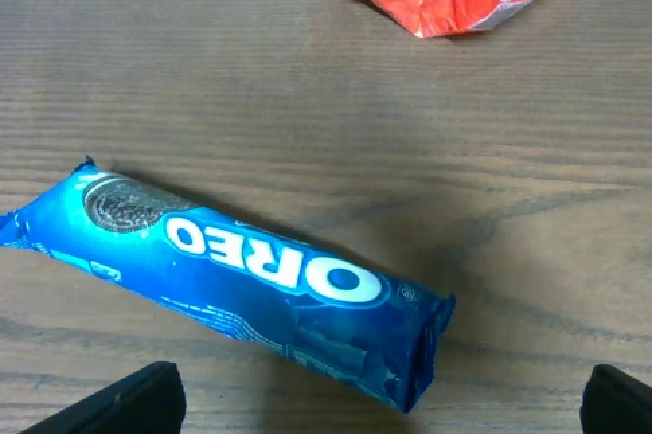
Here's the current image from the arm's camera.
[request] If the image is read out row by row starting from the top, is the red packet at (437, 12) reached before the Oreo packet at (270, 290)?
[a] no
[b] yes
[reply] [b] yes
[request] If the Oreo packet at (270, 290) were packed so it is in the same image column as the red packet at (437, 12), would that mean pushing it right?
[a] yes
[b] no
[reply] [a] yes
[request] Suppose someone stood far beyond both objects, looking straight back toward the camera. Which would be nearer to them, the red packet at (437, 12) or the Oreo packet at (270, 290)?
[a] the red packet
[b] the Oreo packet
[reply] [a] the red packet
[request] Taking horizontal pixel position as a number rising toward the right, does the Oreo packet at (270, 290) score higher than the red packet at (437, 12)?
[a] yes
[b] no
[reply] [b] no
